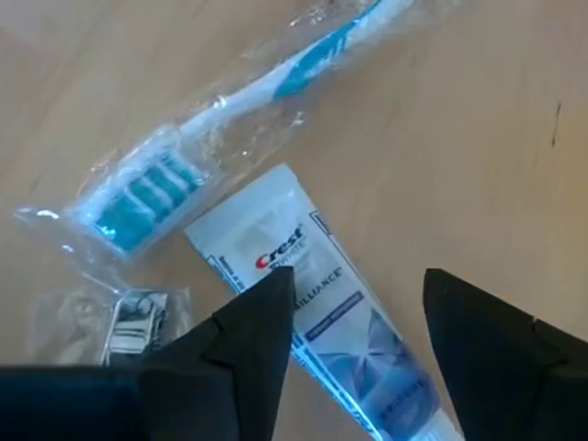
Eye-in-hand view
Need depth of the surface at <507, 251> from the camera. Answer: Around 0.136 metres.
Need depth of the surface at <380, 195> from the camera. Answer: Around 0.133 metres.
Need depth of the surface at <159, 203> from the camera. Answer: Around 0.109 metres.
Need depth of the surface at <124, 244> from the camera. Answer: Around 0.108 metres.
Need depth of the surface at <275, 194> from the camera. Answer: Around 0.121 metres.
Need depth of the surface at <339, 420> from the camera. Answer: Around 0.114 metres.
